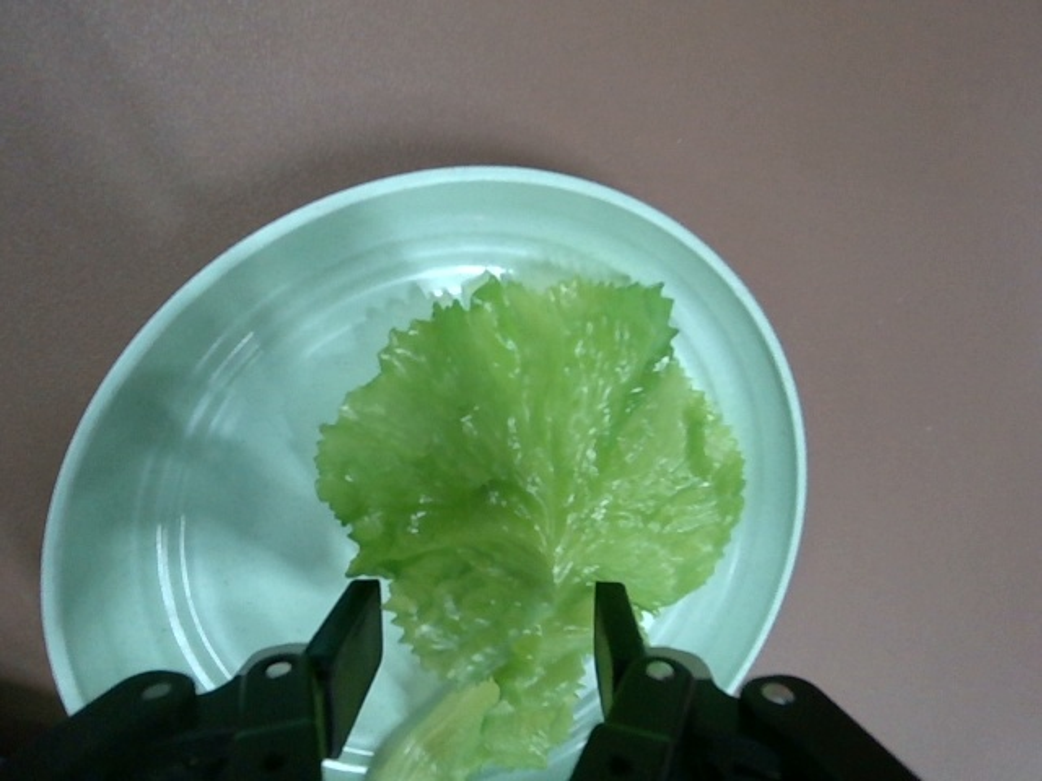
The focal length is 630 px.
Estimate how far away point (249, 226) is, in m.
0.151
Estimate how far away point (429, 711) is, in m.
0.186
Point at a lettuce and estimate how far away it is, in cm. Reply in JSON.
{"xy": [531, 487], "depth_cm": 15.9}
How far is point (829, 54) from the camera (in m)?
0.195
